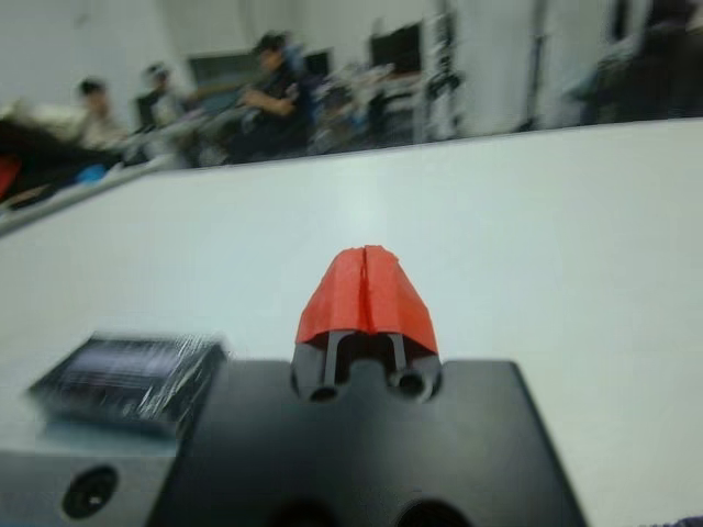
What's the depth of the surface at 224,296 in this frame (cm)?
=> 29.3 centimeters
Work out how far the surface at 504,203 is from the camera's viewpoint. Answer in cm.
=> 36.2 centimeters
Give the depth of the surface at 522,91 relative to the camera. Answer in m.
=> 3.088 meters
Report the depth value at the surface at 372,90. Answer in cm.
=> 357.7 centimeters
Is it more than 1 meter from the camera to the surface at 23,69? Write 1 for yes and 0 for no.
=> 1
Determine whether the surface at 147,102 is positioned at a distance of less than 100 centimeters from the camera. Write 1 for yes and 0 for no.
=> 0
